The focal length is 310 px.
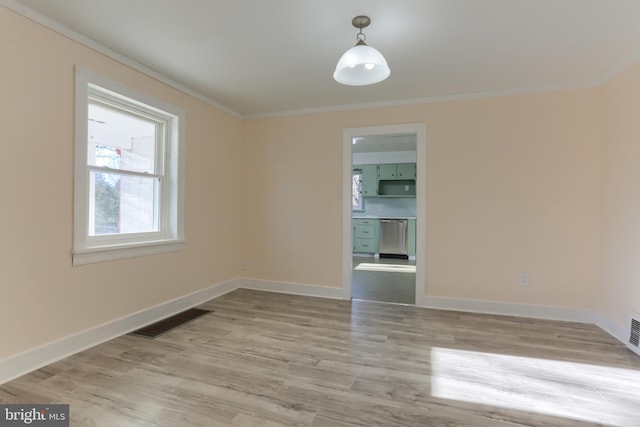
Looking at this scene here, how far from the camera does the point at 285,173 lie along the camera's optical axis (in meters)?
4.27

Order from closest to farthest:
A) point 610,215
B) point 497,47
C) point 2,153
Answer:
point 2,153 → point 497,47 → point 610,215

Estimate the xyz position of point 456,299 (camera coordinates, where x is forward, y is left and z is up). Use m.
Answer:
(3.58, -1.55, -0.98)

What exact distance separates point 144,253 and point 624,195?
14.5ft

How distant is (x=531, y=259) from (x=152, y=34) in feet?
13.4

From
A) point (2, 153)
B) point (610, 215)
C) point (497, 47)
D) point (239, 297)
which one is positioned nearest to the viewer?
point (2, 153)

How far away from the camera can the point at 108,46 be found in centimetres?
256

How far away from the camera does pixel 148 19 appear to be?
217 centimetres

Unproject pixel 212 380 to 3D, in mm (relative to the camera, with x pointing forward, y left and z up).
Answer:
(2057, 703, -1092)

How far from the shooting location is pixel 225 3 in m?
1.99

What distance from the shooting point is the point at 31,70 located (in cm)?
212

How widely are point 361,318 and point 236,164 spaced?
2636mm

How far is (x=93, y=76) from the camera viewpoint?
250cm

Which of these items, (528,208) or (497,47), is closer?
(497,47)

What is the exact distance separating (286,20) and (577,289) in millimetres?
3727

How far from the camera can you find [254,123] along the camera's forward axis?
14.5 feet

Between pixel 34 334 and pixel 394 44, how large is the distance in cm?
333

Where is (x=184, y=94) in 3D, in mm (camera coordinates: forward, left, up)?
(3432, 1479, 1299)

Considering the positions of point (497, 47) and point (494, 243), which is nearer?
point (497, 47)

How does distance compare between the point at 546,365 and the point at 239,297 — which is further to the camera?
the point at 239,297

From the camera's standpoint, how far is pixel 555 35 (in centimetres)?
230

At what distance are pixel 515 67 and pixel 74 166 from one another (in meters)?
3.77

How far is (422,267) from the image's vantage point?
3676 millimetres
